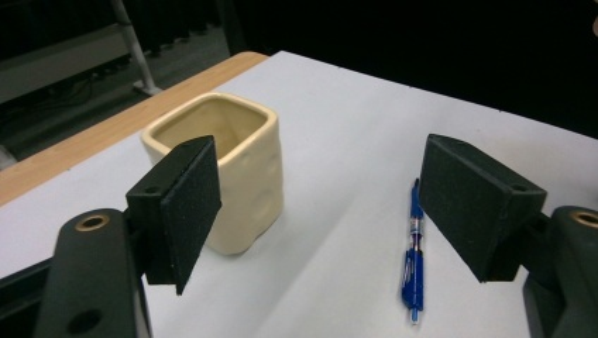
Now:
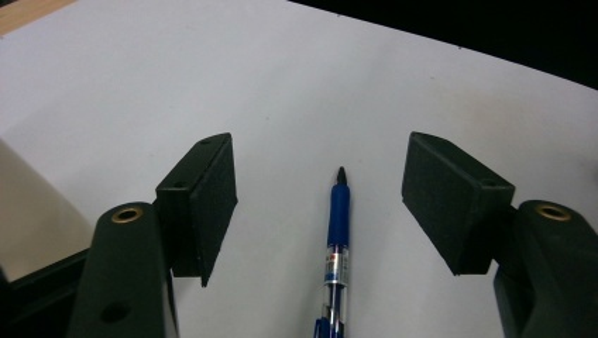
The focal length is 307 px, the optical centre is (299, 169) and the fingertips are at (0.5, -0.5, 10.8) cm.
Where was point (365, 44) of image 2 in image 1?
[430, 107]
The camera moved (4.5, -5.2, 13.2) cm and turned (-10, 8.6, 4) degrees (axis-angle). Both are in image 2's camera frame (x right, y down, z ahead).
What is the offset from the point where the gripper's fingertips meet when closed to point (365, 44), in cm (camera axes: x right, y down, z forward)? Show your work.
In image 1: (430, 107)
Lens distortion: small
Without the rotation = (430, 107) rotated by (10, -8.6, -4) degrees = (377, 46)
Shift in x = 377 - 365 = 12 px
Pixels from centre = 377 - 299 = 78 px
Depth = (focal length * move right - pixels from centre * move ahead) / shift = (307 * 4.5 - 78 * 13.2) / 12 = (1381.5 - 1029.6) / 12 = 351.9 / 12 = 29.3 cm
Right of the camera ~ 6.4 cm
Down from the camera ~ -12.0 cm
Offset = (right, down, depth) - fingertips = (6.4, -12.0, 29.3) - (0.5, -0.5, 10.8) = (5.9, -11.5, 18.5) cm
If I closed now, would that point be between the fingertips? no
